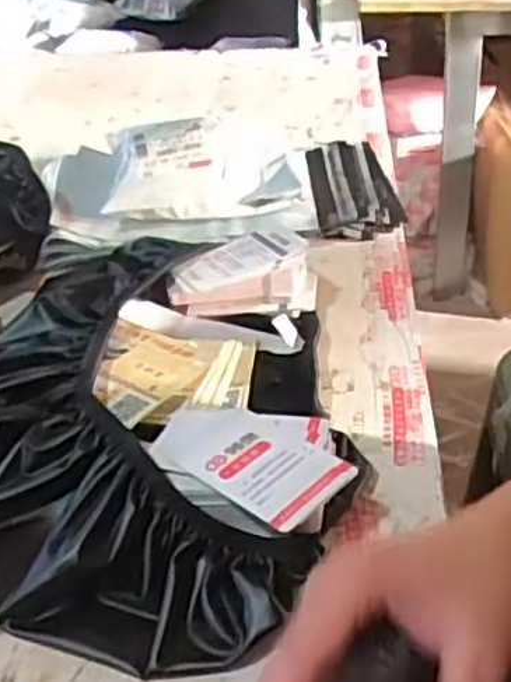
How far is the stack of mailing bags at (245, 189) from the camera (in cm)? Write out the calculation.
Opposite edges: (44, 185), (386, 173)
Actual size ≈ 35.7 cm
Size in the image = √((386 - 44)² + (185 - 173)²) = 342 px
Focal length ≈ 840 px
Distance from the camera = focal length · actual size / size in the image = 840 · 35.7 / 342 = 87.7 cm
